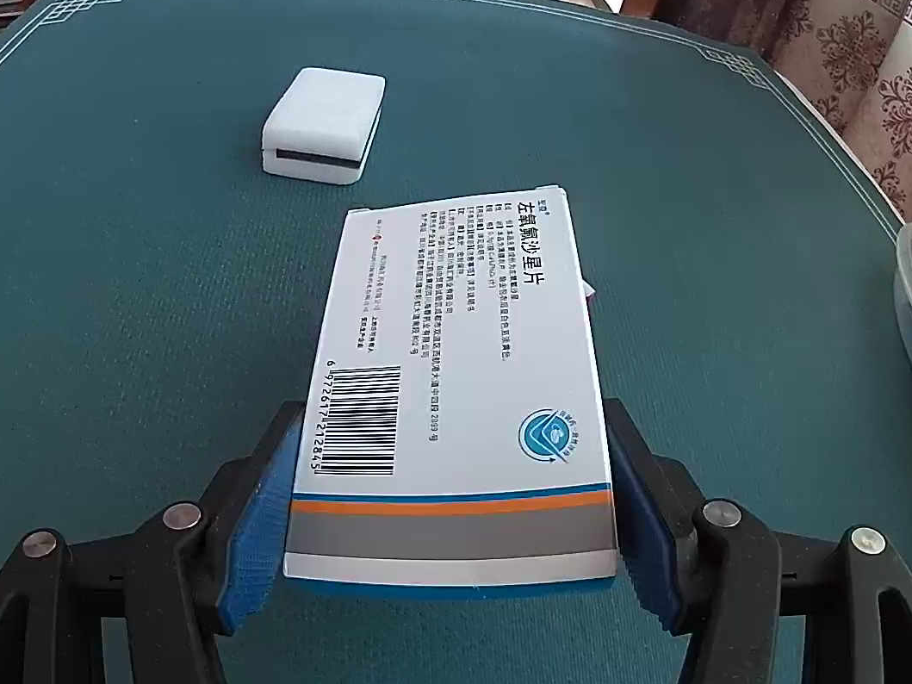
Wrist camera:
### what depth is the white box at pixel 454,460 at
approximately 0.096 meters

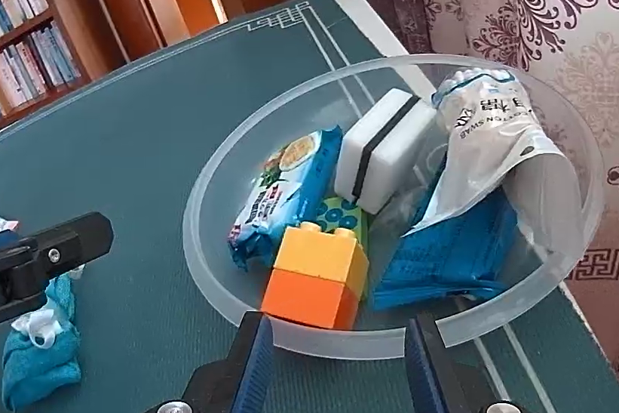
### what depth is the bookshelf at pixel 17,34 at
approximately 1.133 meters

